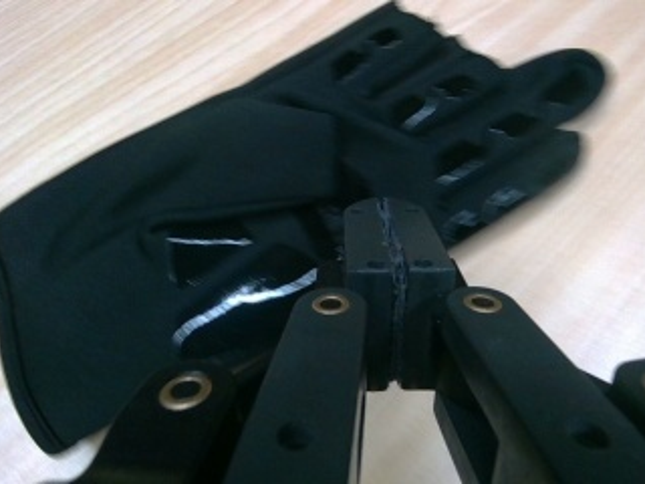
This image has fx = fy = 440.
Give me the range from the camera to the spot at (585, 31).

About 17.4 cm from the camera.

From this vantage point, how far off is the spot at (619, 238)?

Around 14.2 cm.

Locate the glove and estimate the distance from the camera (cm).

(224, 202), 16.1 cm

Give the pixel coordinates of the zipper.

I can't see the zipper here.

